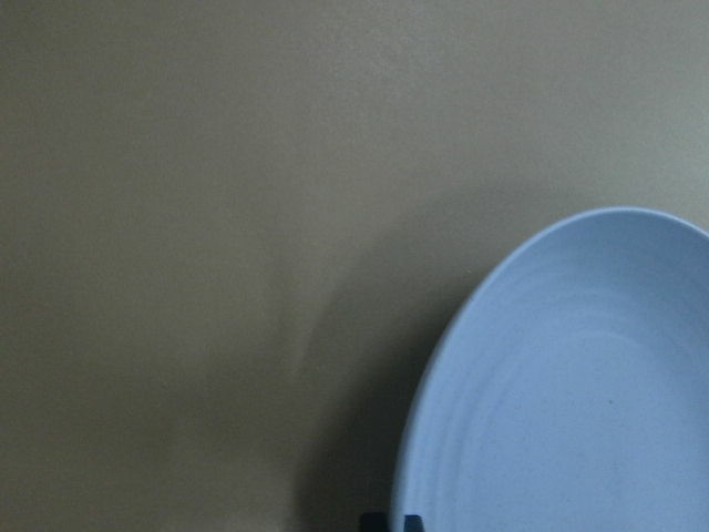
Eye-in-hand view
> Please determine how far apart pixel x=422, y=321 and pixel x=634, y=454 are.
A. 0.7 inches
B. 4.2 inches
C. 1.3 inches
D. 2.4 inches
B
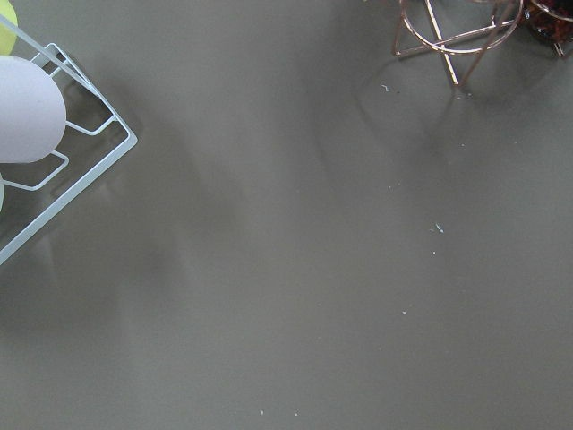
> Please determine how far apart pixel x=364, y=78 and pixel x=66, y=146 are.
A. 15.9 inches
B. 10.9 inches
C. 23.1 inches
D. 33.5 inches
B
